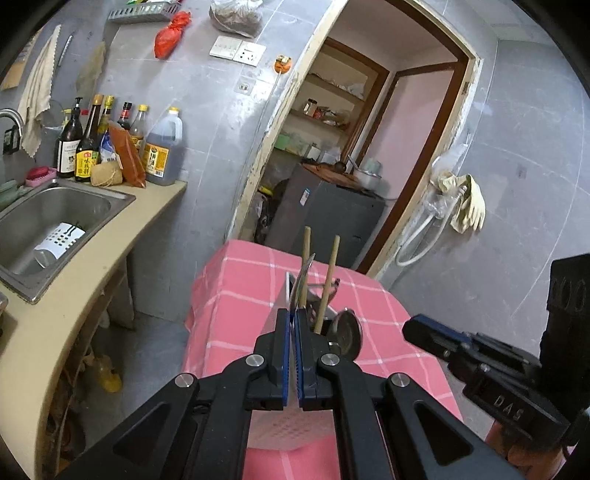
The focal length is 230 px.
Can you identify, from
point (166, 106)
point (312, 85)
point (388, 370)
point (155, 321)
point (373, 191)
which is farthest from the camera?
point (312, 85)

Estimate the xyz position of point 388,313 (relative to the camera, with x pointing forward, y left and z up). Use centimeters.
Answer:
(50.8, -23.6, -13.5)

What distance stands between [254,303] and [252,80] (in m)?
0.673

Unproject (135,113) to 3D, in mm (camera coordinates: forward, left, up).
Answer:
(516, 527, 486)

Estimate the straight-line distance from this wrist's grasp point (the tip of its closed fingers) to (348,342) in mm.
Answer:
87

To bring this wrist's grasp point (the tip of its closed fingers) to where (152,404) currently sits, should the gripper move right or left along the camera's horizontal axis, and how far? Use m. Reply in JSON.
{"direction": "left", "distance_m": 0.043}

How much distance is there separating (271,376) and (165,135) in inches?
28.61

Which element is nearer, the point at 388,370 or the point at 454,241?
the point at 388,370

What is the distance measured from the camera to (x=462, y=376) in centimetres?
8.7

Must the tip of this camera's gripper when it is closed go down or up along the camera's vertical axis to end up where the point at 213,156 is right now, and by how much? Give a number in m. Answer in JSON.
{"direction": "up", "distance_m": 0.377}

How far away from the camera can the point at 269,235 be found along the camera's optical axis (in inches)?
69.54

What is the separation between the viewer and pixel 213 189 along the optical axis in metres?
0.743

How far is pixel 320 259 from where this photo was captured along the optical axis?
4.686 ft

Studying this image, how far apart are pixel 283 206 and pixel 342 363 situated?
1.556 meters

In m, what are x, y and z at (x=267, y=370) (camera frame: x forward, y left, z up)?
(0.076, 0.009, -0.041)

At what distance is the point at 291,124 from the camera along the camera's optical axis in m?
1.814

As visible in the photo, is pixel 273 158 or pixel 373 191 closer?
pixel 373 191

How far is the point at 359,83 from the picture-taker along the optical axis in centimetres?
158.4

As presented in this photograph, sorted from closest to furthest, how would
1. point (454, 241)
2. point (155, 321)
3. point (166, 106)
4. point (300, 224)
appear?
1. point (166, 106)
2. point (454, 241)
3. point (155, 321)
4. point (300, 224)

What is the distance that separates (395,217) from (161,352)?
1.297m

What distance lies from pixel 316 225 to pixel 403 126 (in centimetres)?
100.6

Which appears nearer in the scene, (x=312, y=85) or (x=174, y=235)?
(x=174, y=235)

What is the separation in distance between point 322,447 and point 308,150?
1.990 m

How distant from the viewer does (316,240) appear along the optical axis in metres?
1.343

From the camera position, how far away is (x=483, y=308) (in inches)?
23.62

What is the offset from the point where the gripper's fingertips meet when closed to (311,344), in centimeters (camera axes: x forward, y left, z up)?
(-4.1, -0.9, -0.1)

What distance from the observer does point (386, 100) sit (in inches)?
59.28
